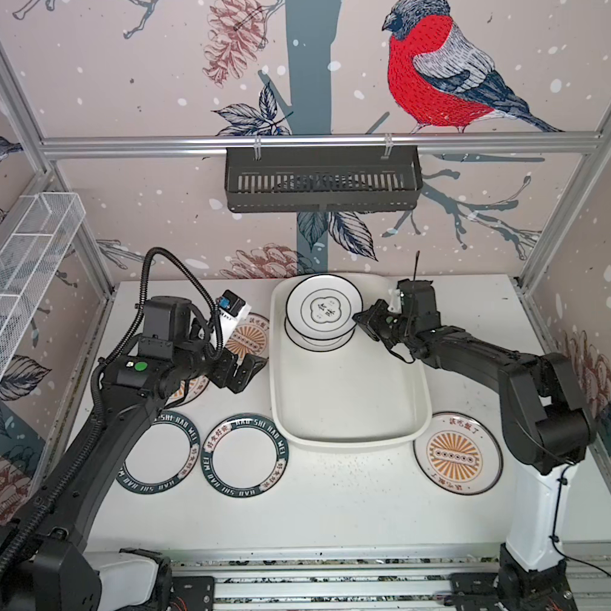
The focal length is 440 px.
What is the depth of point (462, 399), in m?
1.006
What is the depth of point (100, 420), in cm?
49.9
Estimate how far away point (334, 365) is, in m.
1.056
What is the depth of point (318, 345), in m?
1.084
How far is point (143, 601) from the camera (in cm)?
62.2
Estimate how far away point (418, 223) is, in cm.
114.6
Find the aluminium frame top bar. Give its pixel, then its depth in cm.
(535, 142), 94.0 cm
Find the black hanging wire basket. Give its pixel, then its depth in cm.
(256, 180), 95.6 cm
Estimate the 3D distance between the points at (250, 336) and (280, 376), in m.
0.148
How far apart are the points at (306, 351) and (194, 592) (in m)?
0.541
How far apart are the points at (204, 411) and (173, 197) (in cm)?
52.0
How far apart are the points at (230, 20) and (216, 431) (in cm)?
79.6
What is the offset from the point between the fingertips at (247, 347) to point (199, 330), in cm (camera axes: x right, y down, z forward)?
-7.0, -3.3, -7.5
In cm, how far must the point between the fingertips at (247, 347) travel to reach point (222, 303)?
15.0
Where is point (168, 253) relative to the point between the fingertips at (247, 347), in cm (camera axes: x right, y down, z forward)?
-10.0, -14.8, -14.9
